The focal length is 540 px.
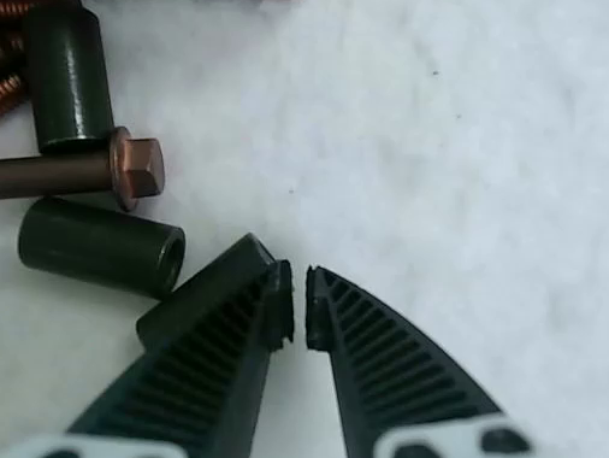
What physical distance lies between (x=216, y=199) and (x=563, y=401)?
97mm

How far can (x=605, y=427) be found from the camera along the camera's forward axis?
128 millimetres

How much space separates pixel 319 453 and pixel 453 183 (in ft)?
0.239

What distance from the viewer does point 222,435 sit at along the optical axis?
0.086m

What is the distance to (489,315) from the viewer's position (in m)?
0.131

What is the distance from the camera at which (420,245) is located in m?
0.133

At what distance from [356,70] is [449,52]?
2.4 centimetres

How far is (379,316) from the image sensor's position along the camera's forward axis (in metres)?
0.111

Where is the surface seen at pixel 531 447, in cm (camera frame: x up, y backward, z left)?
(-3.0, -7.4, -3.1)

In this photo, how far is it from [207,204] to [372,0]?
0.219 ft

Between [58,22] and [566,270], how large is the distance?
13.5 centimetres

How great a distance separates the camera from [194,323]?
4.21 inches

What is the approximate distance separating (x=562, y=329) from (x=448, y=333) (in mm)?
27

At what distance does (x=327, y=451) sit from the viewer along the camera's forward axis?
0.434 ft

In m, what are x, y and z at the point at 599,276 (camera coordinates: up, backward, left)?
(-0.012, -0.130, -0.072)

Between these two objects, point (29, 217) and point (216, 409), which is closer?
point (216, 409)

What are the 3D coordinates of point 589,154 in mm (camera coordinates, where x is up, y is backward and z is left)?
(18, -131, -70)

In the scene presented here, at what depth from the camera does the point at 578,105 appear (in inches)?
5.20

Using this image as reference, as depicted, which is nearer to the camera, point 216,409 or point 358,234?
point 216,409

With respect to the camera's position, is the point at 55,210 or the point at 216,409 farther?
the point at 55,210

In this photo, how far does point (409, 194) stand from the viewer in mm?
134
